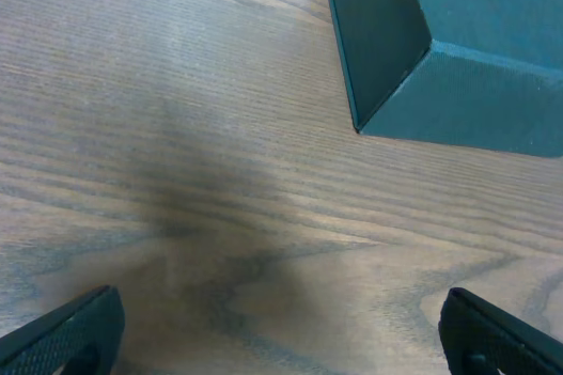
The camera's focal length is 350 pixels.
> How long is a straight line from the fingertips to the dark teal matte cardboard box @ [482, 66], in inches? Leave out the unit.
7.0
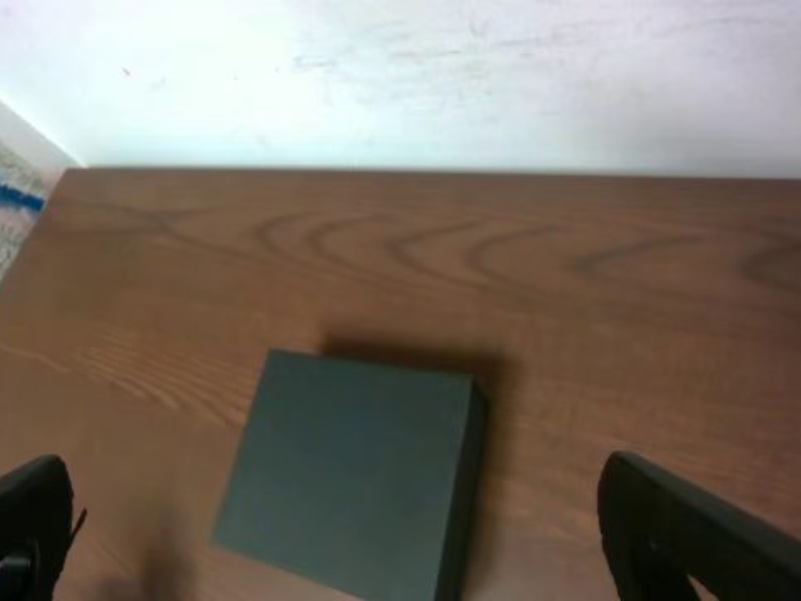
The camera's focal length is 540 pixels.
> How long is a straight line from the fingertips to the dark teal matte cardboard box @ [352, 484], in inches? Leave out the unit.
14.4
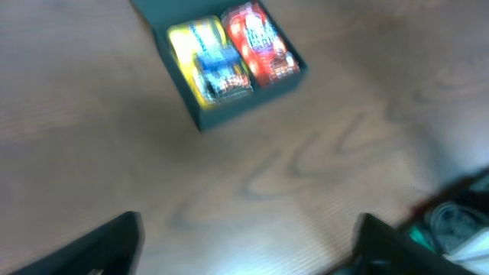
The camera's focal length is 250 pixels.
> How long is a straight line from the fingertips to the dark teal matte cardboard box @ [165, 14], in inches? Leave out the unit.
16.2
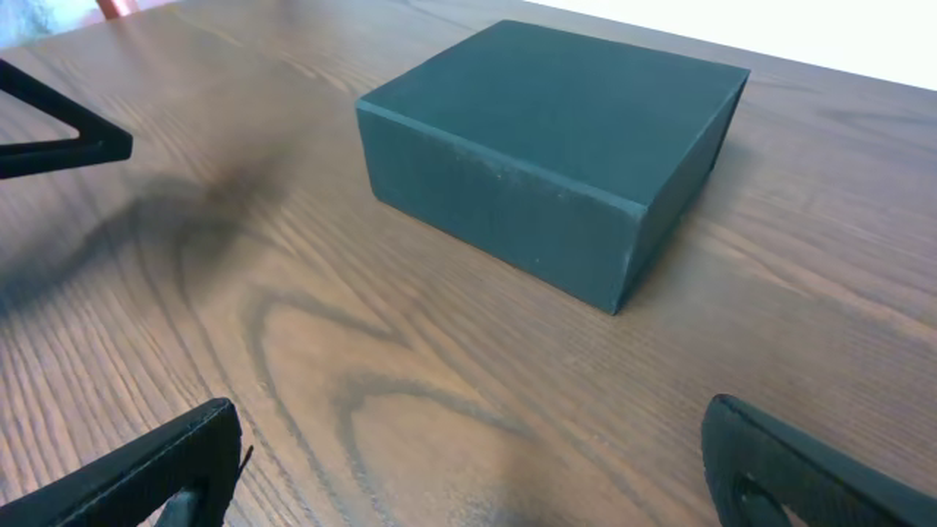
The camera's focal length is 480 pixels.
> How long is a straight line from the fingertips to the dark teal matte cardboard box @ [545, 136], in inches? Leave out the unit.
8.4
